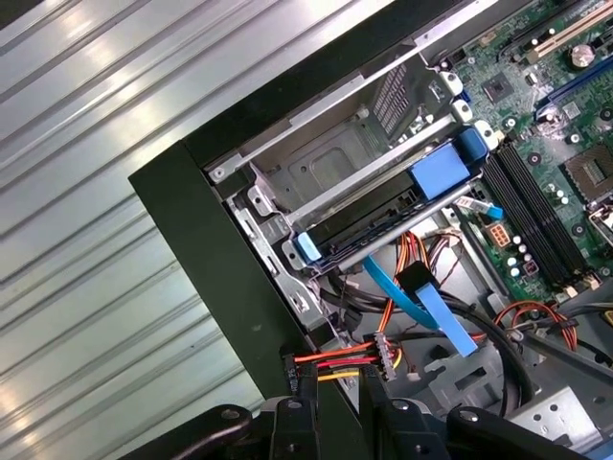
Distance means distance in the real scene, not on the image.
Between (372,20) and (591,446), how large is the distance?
0.25 meters

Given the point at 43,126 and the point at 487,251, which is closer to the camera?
the point at 487,251

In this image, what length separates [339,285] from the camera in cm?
29.8

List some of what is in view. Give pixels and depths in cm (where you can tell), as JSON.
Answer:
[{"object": "disk", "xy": [383, 212], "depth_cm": 21.0}, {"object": "blue data cable", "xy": [393, 289]}]

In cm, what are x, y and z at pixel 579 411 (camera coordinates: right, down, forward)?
(14.4, 9.3, 19.7)

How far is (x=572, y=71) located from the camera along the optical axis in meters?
0.34

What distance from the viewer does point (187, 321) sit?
14.76 inches

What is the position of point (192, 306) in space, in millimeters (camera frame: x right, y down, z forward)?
(-113, 70, 375)

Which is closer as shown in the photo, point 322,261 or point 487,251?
point 322,261

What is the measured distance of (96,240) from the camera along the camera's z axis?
1.244 ft

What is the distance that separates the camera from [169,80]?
1.225 ft

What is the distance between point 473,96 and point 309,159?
0.16 meters

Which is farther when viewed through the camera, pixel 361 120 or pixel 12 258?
pixel 12 258

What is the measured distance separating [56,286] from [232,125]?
30.5cm

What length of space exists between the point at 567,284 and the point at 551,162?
0.358 ft

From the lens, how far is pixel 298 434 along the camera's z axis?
9.2 cm

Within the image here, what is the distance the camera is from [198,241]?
0.642 feet

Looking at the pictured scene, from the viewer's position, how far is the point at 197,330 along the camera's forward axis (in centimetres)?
37.4
